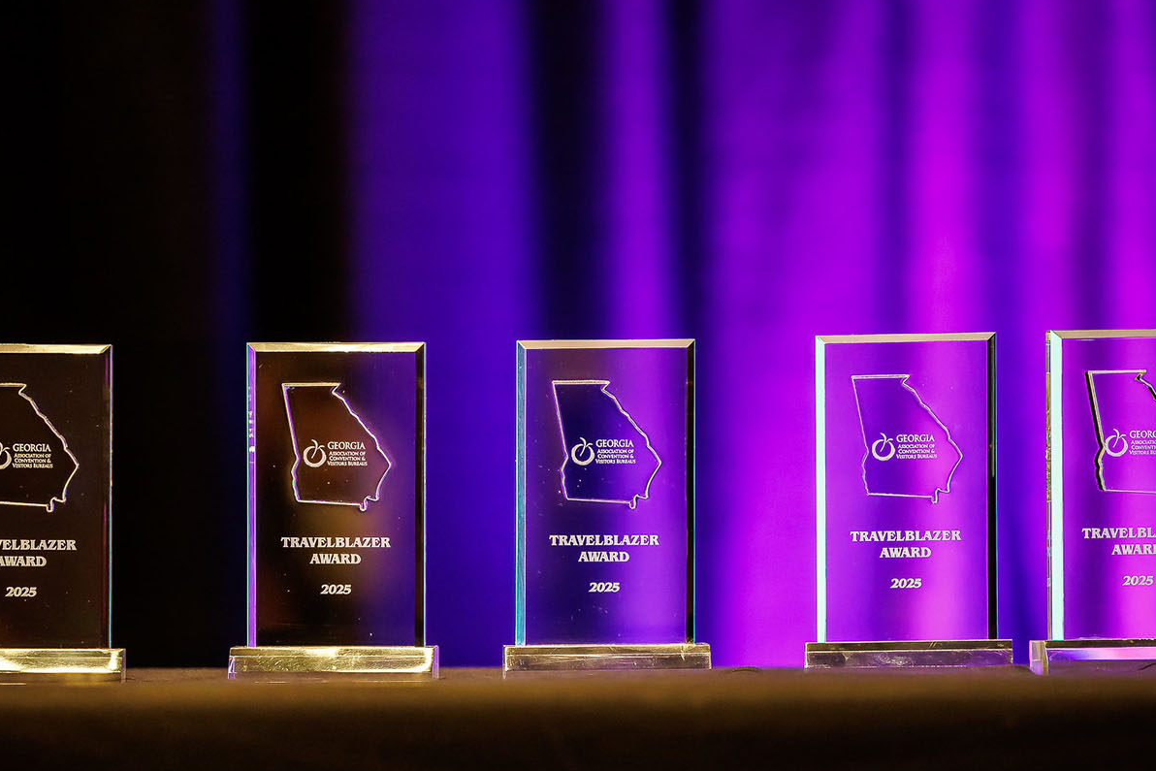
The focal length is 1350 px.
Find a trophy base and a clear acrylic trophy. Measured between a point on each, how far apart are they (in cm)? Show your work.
Trophy base: pixel (1138, 653), depth ≈ 74.9 cm
Clear acrylic trophy: pixel (1138, 499), depth ≈ 76.5 cm
Difference across the image ≈ 8.6 cm
Depth difference = 76.5 - 74.9 = 1.6 cm
Distance = √(difference across the image² + depth difference²) = √(8.6² + 1.6²) = 8.7 cm
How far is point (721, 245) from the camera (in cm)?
97.6
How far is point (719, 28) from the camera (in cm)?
97.0
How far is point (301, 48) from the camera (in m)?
0.96
